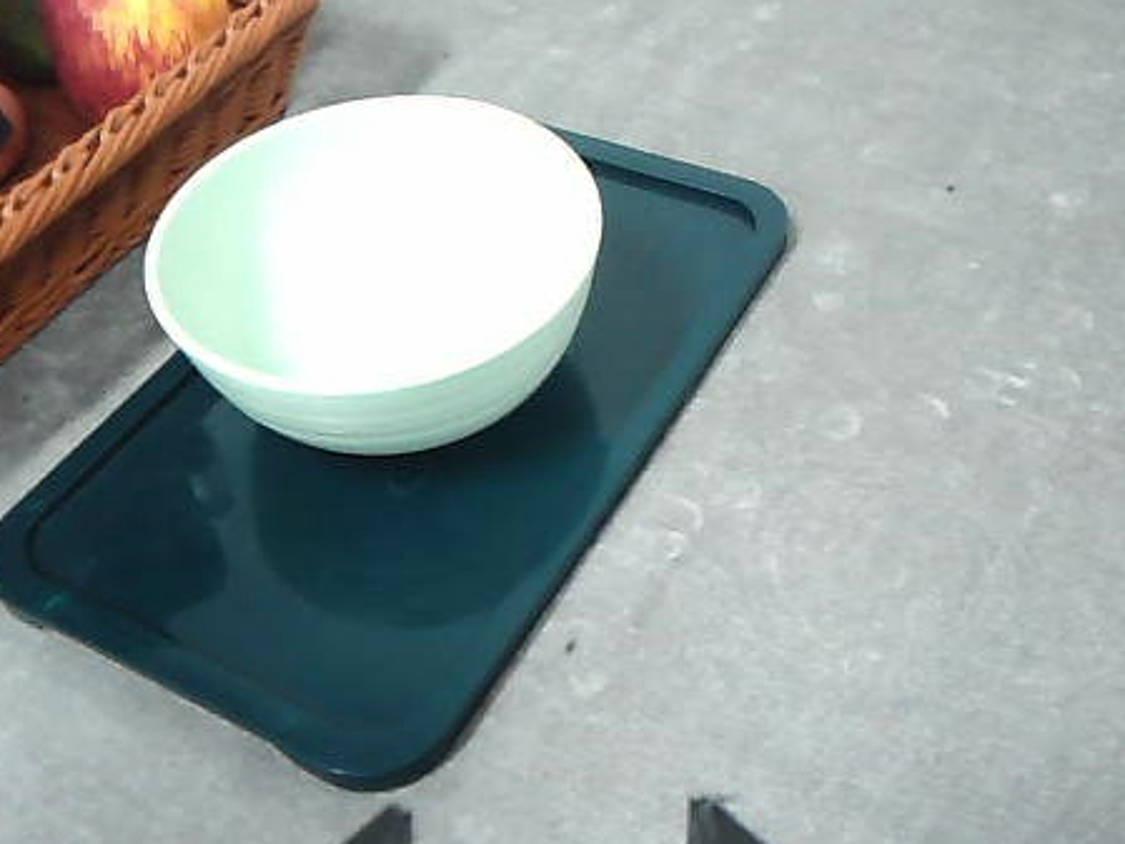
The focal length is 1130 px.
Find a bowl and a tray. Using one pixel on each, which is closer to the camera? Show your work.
Bowl: pixel (369, 271), depth ≈ 38.5 cm
Tray: pixel (342, 602), depth ≈ 32.9 cm
Depths: 32.9 < 38.5
Closer: tray
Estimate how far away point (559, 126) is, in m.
0.465
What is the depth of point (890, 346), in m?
0.380
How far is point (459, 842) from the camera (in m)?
0.289
